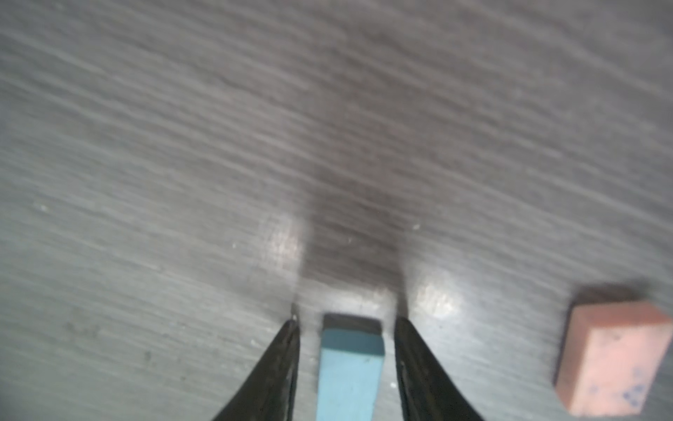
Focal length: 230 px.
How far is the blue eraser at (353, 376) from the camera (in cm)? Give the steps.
Real span ≈ 2.4 cm
Opposite edges: (319, 374), (380, 378)
Apparent span = √((380 − 319)² + (378 − 374)²) = 61 px
Distance = focal length × real span / apparent span = 230 × 2.4 / 61 = 9.0 cm
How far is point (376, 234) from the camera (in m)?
0.080
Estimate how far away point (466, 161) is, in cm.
7.0
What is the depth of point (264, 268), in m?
0.088
